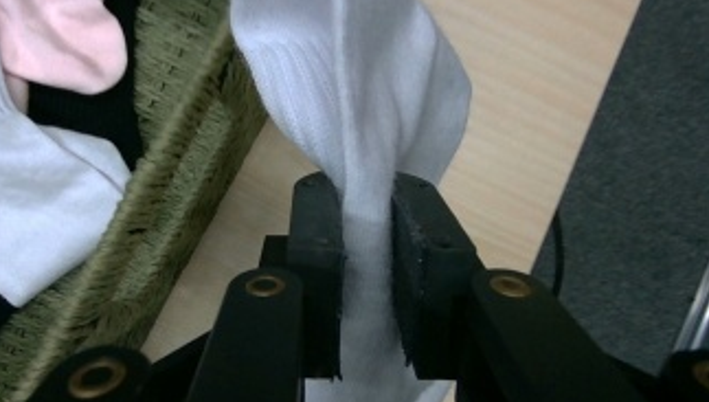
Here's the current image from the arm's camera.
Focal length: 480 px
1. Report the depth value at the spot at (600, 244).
About 90.6 centimetres.
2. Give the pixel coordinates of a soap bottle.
I can't see the soap bottle here.
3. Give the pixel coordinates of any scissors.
I can't see the scissors here.
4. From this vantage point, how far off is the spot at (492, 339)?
Its depth is about 6.6 centimetres.
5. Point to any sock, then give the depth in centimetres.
(352, 84), 9.1 centimetres
